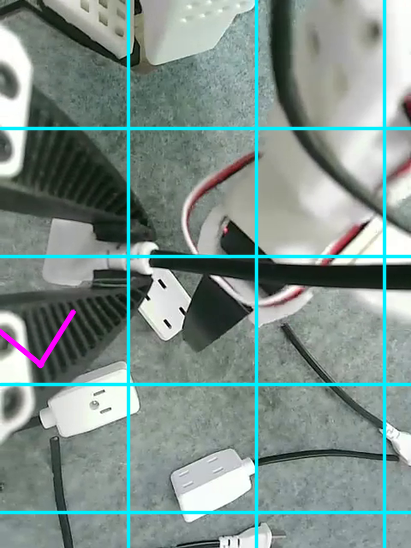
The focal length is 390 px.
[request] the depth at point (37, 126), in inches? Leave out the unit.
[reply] 3.1
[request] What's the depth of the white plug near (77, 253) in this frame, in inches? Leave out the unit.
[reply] 5.2
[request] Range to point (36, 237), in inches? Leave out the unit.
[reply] 9.1
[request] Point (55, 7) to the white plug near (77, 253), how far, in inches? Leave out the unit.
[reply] 6.2
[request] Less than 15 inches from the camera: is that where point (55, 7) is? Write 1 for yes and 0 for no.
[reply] 1
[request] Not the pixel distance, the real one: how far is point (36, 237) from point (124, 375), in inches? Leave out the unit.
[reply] 3.9
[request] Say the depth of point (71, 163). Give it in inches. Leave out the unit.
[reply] 3.6
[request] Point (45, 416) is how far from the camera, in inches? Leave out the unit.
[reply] 9.1
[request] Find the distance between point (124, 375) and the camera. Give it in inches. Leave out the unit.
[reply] 9.3
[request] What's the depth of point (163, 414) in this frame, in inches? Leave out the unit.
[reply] 10.5
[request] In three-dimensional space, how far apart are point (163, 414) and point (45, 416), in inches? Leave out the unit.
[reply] 3.0
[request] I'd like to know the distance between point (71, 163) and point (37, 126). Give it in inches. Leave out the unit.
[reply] 0.5
